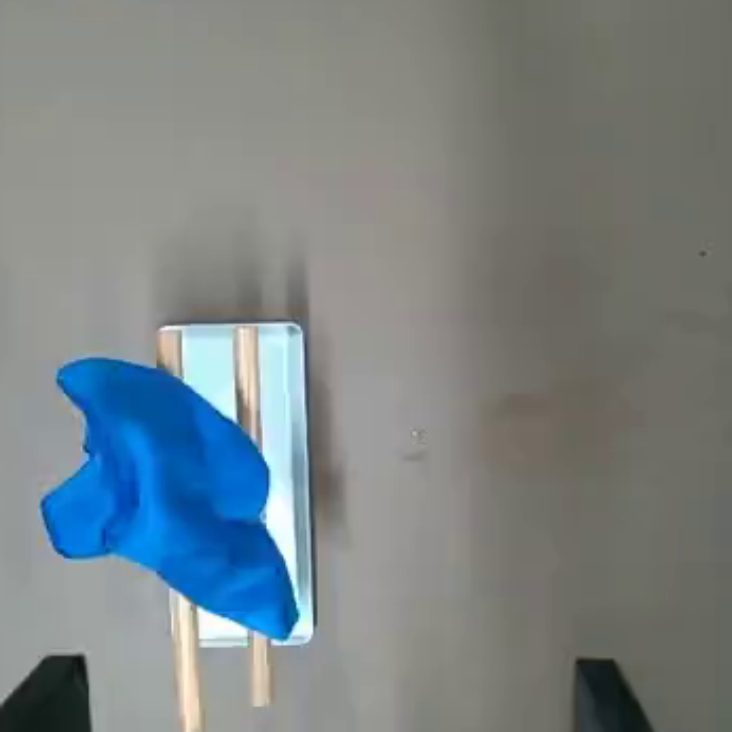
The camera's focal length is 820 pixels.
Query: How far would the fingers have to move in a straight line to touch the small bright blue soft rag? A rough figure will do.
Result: 0.29 metres.
